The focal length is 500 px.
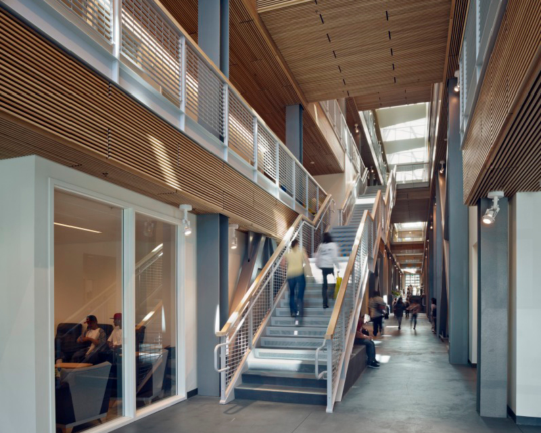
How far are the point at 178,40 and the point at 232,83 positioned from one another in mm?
5160

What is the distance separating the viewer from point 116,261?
20.5ft

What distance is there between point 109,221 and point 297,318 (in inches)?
168

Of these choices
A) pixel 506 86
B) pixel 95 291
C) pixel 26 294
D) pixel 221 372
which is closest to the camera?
pixel 506 86

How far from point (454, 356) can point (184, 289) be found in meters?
6.36

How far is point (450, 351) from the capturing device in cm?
1076

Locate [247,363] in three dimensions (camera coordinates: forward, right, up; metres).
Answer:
(8.05, -0.36, -2.35)

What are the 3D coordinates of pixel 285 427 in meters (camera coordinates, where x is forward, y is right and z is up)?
(5.98, 0.17, -2.50)

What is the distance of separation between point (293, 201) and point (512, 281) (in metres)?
6.13

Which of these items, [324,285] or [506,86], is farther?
[324,285]

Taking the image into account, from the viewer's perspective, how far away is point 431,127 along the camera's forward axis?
19922mm

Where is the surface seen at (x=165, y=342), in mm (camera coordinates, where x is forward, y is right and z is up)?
(7141, -1490, -1778)

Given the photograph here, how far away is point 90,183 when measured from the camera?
18.5 feet

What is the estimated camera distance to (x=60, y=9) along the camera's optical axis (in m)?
4.17

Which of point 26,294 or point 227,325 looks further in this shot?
point 227,325

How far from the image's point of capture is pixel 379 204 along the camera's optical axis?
50.6 feet

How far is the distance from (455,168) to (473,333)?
11.8 feet

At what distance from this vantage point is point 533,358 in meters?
6.26

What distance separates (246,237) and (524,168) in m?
6.43

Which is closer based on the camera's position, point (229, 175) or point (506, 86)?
point (506, 86)

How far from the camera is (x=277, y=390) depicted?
24.1 feet

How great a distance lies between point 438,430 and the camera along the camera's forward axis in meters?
5.82

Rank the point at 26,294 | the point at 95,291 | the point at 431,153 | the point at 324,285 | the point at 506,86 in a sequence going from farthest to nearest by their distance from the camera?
the point at 431,153, the point at 324,285, the point at 95,291, the point at 26,294, the point at 506,86
